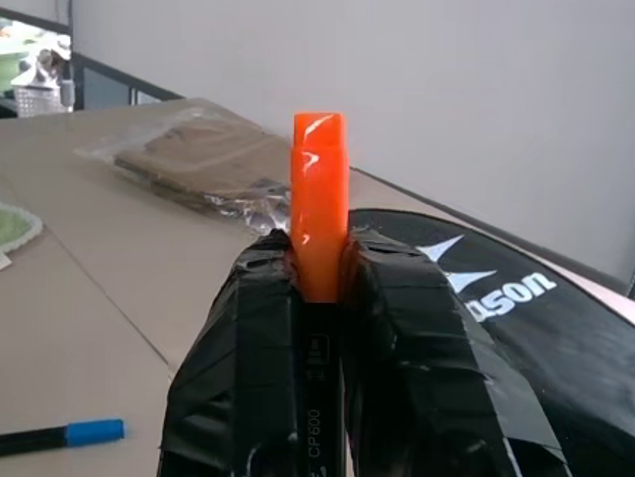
**Which one is more in the foreground, the spot at pixel (168, 139) or the spot at pixel (340, 321)?**
The spot at pixel (340, 321).

**Kindly provide the distance between the orange cap at (318, 198) and the spot at pixel (340, 321). Use millimetres.**
20 mm.

**Estimate, in the real 3D scene, the distance from the spot at pixel (464, 346) to the spot at pixel (468, 353). Use millimetres.**
1 mm.

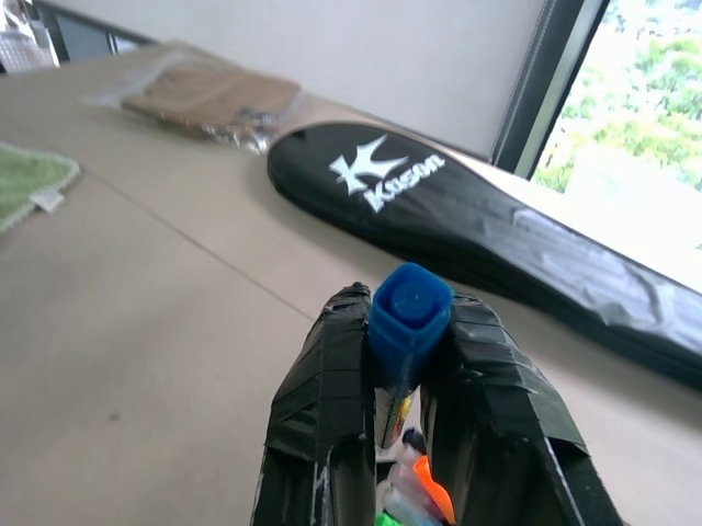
**Which one is more in the foreground, the blue-capped pen at (407, 318) or the spot at pixel (460, 213)?**
The blue-capped pen at (407, 318).

**Kindly provide the distance between the blue-capped pen at (407, 318) and the spot at pixel (666, 418). Use millimetres.**
392 mm.

**Estimate, in the real 3D scene, the distance from the spot at pixel (385, 151) to the spot at pixel (520, 250). Use millimetres.**
232 mm.

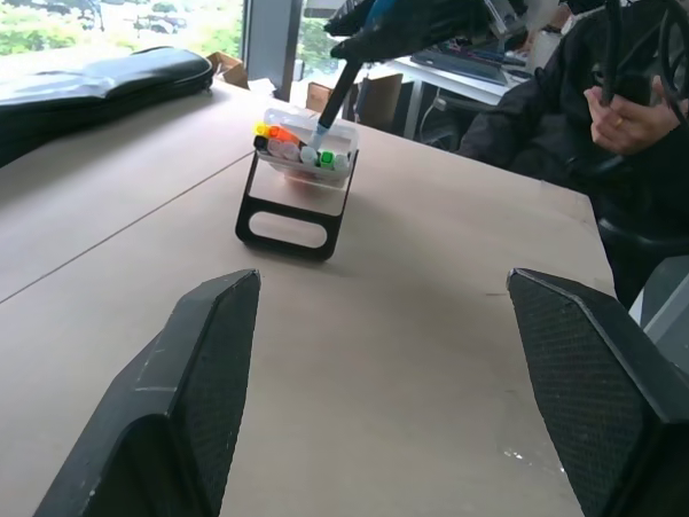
**Which one is more in the foreground, the spot at pixel (524, 320) or the seated person at (626, 110)?**
The spot at pixel (524, 320).

**Kindly provide the distance between the spot at pixel (382, 53) and the spot at pixel (506, 151). Use millimetres.**
676 mm.

**Estimate, in the real 3D scene, the distance from the seated person at (626, 110) to the spot at pixel (558, 178). Use millimetres.**
329 mm.

